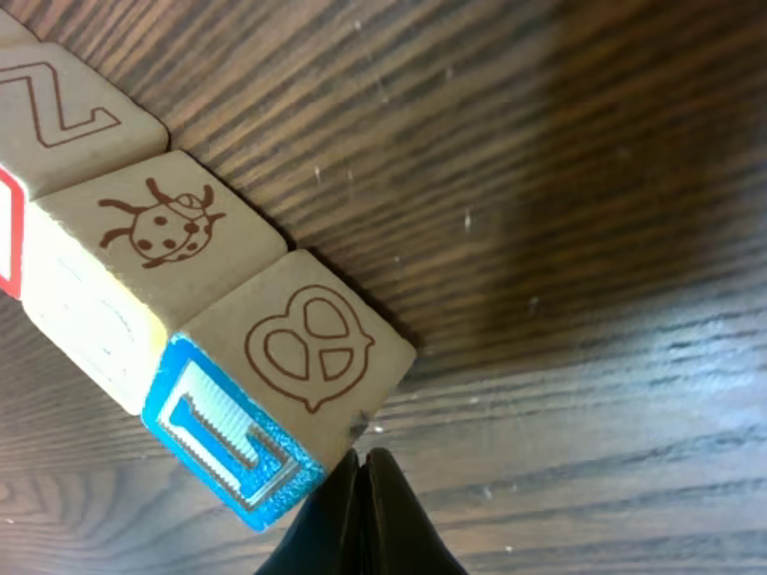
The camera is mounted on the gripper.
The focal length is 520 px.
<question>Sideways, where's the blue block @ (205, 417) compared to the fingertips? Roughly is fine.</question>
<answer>Probably 1 inch to the left.</answer>
